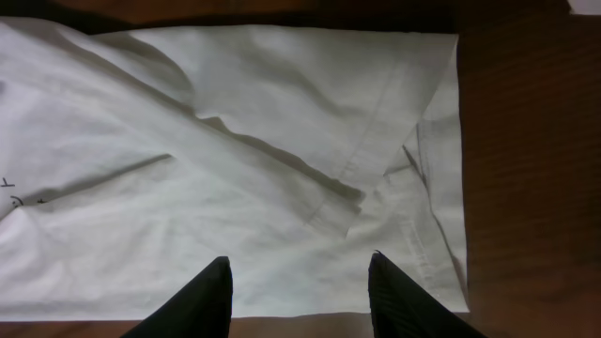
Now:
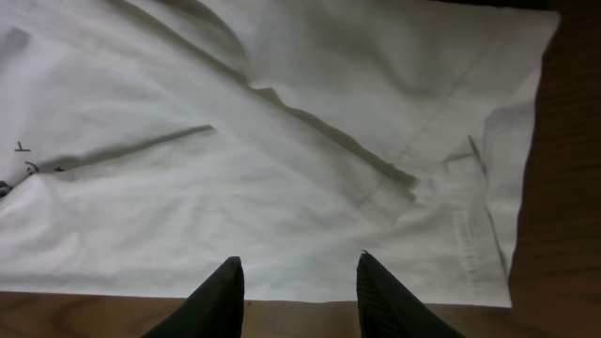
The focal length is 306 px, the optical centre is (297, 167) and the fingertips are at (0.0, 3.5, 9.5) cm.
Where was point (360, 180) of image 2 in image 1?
[307, 196]
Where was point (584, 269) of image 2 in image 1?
[534, 270]
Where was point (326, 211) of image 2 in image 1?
[286, 227]
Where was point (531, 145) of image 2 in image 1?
[462, 154]
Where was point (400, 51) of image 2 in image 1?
[325, 77]
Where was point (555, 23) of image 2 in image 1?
[455, 44]
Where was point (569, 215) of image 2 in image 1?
[511, 218]
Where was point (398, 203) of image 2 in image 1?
[345, 216]
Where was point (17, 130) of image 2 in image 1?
[2, 167]
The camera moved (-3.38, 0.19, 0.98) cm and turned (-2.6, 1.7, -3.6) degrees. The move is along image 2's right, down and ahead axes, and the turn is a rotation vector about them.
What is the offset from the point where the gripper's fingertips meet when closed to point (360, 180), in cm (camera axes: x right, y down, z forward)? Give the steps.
In image 1: (307, 196)
Lens distortion: small
With the camera's turn undone = (307, 196) rotated by (2.6, -1.7, 3.6) degrees = (297, 182)
Shift in x = 297 - 360 = -63 px
Pixels from centre = 297 - 297 = 0 px
Depth = (focal length * move right - pixels from centre * move ahead) / shift = (306 * (-3.38) - 0 * 0.98) / (-63) = (-1034.28 - 0) / (-63) = -1034.28 / (-63) = 16.4 cm
Right of the camera = (x - centre x) * depth / focal length = (360 - 297) * 16.4 / 306 = 3.4 cm
Down from the camera = (y - centre y) * depth / focal length = (180 - 167) * 16.4 / 306 = 0.7 cm
From the fingertips = (right, down, depth) - fingertips = (3.4, 0.7, 16.4) - (0.0, 3.5, 9.5) = (3.4, -2.8, 6.9) cm
Would closing now pinch that exact spot? no
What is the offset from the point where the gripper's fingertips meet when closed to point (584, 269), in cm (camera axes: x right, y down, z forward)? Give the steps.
In image 1: (534, 270)
Lens distortion: small
With the camera's turn undone = (534, 270) rotated by (2.6, -1.7, 3.6) degrees = (510, 267)
Shift in x = 510 - 584 = -74 px
Pixels from centre = 510 - 297 = 213 px
Depth = (focal length * move right - pixels from centre * move ahead) / shift = (306 * (-3.38) - 213 * 0.98) / (-74) = (-1034.28 - 208.74) / (-74) = -1243.02 / (-74) = 16.8 cm
Right of the camera ~ 15.9 cm
Down from the camera ~ 5.7 cm
From the fingertips = (right, down, depth) - fingertips = (15.9, 5.7, 16.8) - (0.0, 3.5, 9.5) = (15.9, 2.2, 7.3) cm
Would closing now pinch that exact spot? no
